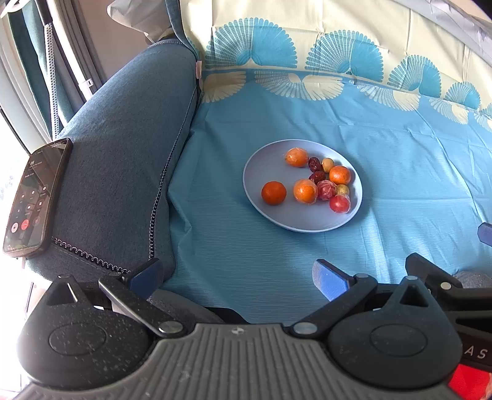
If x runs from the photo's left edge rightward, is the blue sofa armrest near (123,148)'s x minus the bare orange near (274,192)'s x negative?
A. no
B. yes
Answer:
B. yes
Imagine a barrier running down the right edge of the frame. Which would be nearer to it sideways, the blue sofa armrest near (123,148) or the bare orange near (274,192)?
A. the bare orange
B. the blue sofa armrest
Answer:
A. the bare orange
